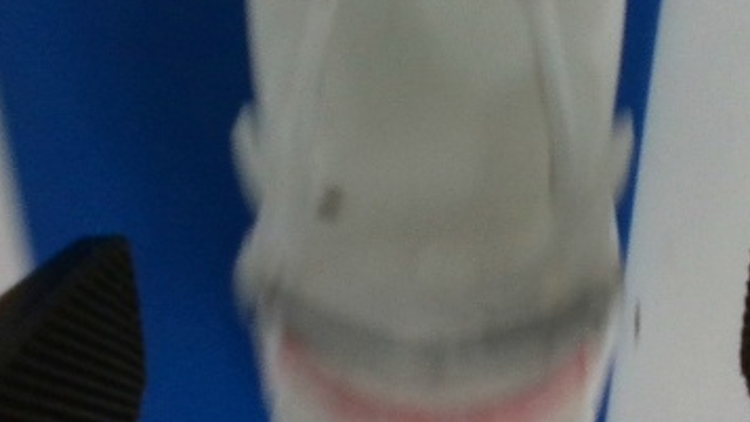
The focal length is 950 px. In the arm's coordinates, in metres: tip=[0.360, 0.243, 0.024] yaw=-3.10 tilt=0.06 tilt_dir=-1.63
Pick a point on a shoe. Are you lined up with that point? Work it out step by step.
Shoe: at (431, 137)
Going straight down, the gripper lands at: (443, 262)
Offset right in the image ≈ -0.002 m
Offset up in the image ≈ 0.019 m
Image right, in the arm's axes = (cos(yaw), sin(yaw)) = (cos(-3.10), sin(-3.10)) = (-0.999, -0.042)
Image up, in the arm's axes = (-sin(yaw), cos(yaw)) = (0.042, -0.999)
Move = offset right · image right + offset up · image up = -0.002 · (-0.999, -0.042) + 0.019 · (0.042, -0.999) = (0.003, -0.019) m
New position = tip + move = (0.360, 0.243) + (0.003, -0.019) = (0.363, 0.224) m
Length of the move = √(0.003² + (-0.019)²) = 0.019 m
Lined up (within 0.02 m)? 0.019 < 0.02, so yes
